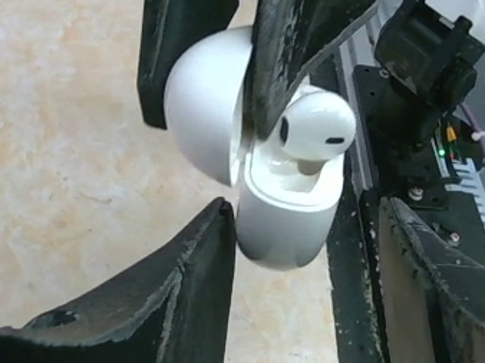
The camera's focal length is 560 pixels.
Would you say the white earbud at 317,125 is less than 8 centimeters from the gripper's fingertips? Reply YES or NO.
YES
